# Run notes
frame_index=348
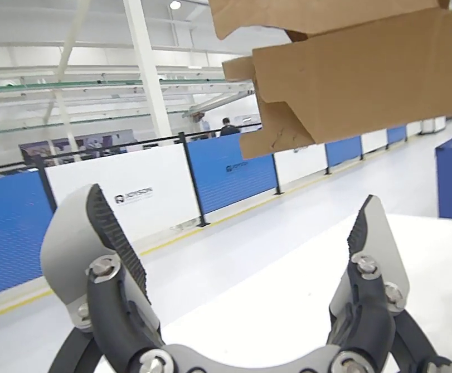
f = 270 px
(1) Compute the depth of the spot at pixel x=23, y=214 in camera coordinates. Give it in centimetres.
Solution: 225 centimeters
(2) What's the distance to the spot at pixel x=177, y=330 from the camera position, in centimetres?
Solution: 45 centimeters
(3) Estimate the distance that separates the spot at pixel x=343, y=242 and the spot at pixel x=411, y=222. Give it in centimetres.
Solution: 20 centimeters
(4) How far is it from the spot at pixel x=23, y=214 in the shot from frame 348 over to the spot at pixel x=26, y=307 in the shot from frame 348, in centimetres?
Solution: 73 centimeters
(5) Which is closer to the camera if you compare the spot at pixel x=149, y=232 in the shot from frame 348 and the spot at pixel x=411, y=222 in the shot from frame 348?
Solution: the spot at pixel x=411, y=222 in the shot from frame 348
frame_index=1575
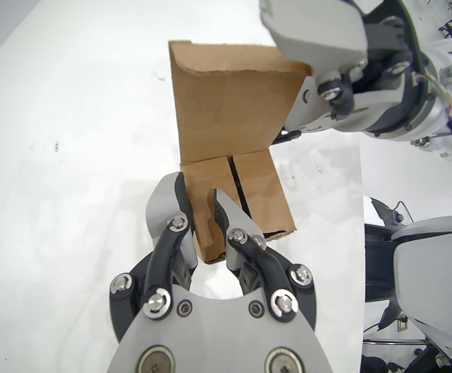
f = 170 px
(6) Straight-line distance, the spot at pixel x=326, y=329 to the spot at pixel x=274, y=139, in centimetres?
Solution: 26 centimeters
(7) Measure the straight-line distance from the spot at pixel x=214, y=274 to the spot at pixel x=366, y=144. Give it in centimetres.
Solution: 158 centimeters
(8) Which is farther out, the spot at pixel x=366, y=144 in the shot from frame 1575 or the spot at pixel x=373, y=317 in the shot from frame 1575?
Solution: the spot at pixel x=366, y=144 in the shot from frame 1575
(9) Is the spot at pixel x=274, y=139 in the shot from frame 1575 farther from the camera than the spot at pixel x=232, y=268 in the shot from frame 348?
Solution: no
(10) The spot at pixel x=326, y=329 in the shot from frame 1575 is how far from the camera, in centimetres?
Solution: 21 centimeters
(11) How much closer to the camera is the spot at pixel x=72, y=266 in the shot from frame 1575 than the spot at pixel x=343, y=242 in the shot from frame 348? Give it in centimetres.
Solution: 46 centimeters
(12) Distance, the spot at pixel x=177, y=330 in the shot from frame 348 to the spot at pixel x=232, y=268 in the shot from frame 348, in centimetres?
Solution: 157 centimeters
